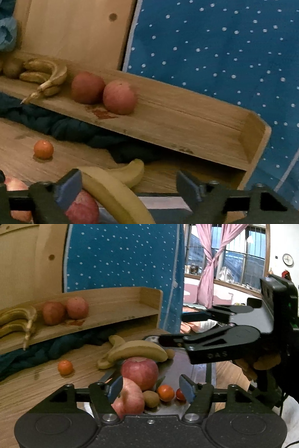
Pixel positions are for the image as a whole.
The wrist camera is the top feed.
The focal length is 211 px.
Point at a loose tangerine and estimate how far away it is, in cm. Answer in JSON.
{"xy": [44, 149], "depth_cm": 31.6}
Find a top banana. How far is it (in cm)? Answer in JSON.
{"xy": [118, 198], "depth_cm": 20.3}
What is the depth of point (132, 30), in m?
0.414
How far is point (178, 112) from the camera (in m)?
0.419
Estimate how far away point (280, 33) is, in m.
0.300
